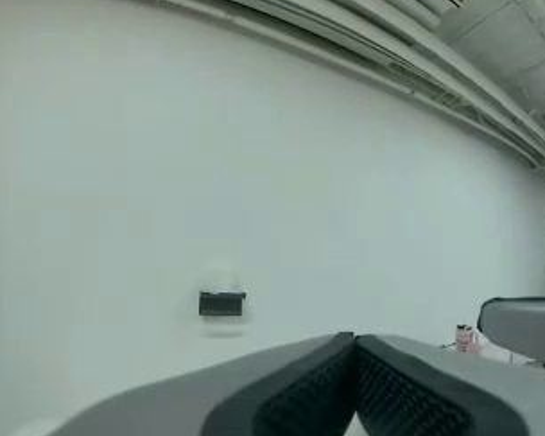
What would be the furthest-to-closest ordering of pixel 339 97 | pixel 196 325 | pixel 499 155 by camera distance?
pixel 499 155
pixel 339 97
pixel 196 325

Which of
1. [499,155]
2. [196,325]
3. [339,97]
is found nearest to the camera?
[196,325]

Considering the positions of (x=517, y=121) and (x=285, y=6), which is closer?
(x=285, y=6)

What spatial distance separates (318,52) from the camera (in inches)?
57.84

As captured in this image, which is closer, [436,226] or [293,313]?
[293,313]

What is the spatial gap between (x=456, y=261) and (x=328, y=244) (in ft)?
3.346

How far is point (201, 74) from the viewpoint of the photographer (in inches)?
50.55

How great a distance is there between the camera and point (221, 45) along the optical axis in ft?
4.438

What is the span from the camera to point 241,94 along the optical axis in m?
1.331

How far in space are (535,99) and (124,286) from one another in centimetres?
363.6

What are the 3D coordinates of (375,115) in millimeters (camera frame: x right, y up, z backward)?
(642, 675, -1592)

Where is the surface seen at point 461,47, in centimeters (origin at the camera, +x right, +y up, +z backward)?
(149.7, 147.5, -165.0)

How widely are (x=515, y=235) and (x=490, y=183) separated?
2.002 ft

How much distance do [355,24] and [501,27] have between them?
1336 mm

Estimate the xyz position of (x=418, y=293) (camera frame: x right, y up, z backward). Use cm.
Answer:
(83.6, -46.1, -139.9)

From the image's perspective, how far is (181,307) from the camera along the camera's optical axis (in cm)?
106.2

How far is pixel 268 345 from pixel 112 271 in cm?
67.6

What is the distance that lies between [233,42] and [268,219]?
100.5 centimetres

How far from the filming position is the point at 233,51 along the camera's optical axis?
1.370 meters

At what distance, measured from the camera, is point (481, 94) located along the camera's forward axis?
5.419ft

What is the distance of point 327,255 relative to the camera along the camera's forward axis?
1283 millimetres

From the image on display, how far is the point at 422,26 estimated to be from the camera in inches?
48.81

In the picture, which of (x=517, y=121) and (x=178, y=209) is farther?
(x=517, y=121)
